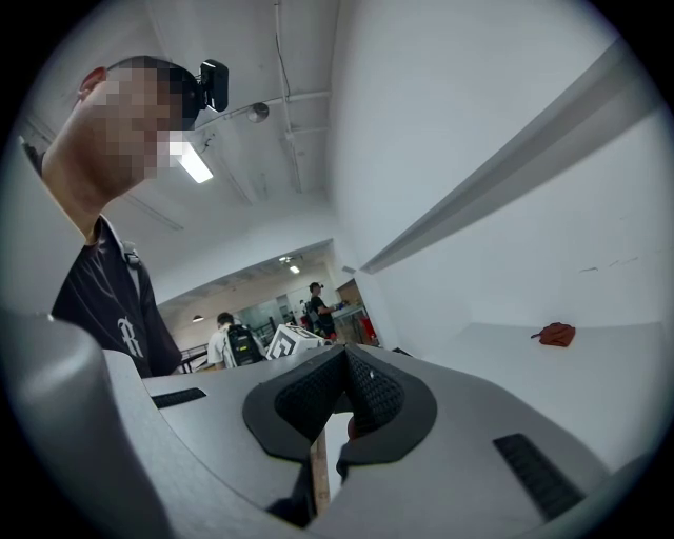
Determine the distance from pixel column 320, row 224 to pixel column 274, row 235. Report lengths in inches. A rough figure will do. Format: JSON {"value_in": 26}
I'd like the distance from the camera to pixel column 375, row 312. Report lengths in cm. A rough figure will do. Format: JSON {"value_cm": 192}
